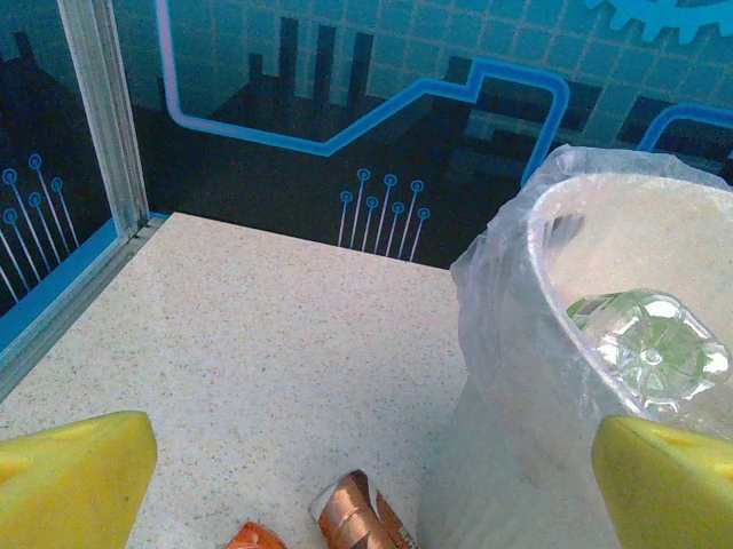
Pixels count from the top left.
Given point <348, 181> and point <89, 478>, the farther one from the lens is point <348, 181>.
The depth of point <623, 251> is 325 mm.
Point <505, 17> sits 467 mm from the camera.
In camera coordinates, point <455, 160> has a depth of 571 mm.
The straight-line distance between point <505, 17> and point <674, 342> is 393 mm.
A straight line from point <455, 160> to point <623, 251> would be 287 mm long.
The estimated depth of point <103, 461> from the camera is 78 mm.
